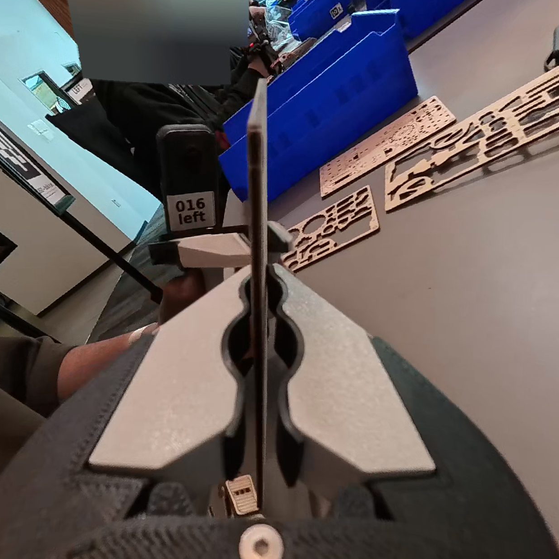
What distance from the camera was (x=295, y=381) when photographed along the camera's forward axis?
0.081 metres

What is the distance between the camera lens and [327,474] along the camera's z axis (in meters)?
0.068

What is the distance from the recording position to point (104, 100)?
1067 millimetres

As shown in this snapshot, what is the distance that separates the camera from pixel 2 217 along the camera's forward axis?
3.718m

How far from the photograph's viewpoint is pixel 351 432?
6.9 cm

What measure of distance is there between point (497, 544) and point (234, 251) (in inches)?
5.64

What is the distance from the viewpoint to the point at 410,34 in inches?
27.18

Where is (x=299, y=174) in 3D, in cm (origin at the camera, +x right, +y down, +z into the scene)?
(2.7, -15.4, 55.8)

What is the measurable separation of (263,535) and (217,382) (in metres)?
0.034

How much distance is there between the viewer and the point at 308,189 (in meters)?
0.525

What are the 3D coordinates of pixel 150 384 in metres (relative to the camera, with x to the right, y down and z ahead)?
(-0.029, 0.024, 0.078)

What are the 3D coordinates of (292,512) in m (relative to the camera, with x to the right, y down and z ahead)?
(0.007, 0.143, 0.214)

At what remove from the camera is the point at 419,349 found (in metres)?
0.242

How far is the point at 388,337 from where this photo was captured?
26.3cm
